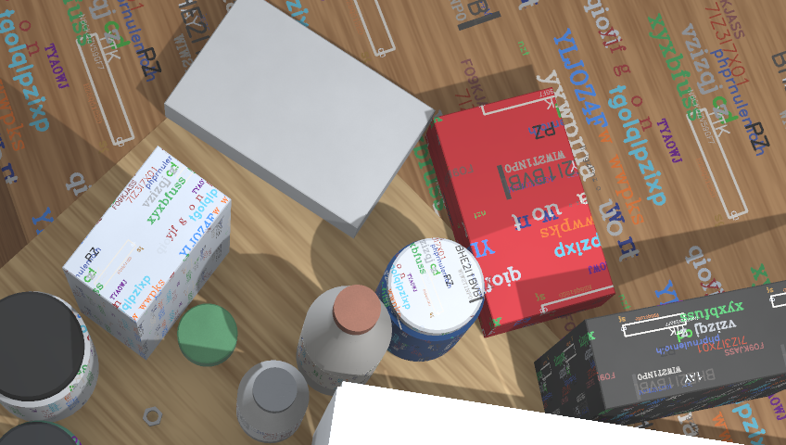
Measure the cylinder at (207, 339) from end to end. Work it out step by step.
Physical size ≈ 4.6 cm
Endpoints: (207, 303), (207, 366)
Apparent size = 366 − 303 = 63 px
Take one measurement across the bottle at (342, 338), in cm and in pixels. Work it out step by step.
Physical size ≈ 5.8 cm
Endpoints: (305, 320), (381, 358)
Apparent size = √((381 − 305)² + (358 − 320)²) = 85 px
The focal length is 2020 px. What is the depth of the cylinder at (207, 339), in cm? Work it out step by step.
Distance = focal length × physical size ÷ apparent size = 2020 × 4.6 ÷ 63 = 147.5 cm
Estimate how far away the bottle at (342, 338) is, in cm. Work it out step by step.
Distance = focal length × physical size ÷ apparent size = 2020 × 5.8 ÷ 85 = 137.8 cm
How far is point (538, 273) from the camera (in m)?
1.471
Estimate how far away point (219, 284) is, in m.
1.510
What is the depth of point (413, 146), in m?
1.527
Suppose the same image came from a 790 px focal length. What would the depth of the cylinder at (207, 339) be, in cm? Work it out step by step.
Distance = focal length × physical size ÷ apparent size = 790 × 4.6 ÷ 63 = 57.7 cm
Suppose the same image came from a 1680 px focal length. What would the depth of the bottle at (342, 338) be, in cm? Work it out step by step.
Distance = focal length × physical size ÷ apparent size = 1680 × 5.8 ÷ 85 = 114.6 cm
